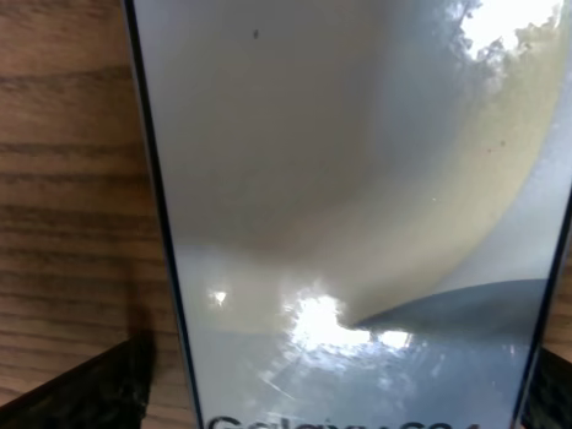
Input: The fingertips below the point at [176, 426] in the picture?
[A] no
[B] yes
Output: A
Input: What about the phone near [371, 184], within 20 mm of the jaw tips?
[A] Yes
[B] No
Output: B
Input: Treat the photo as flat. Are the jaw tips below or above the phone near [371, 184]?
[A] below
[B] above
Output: A
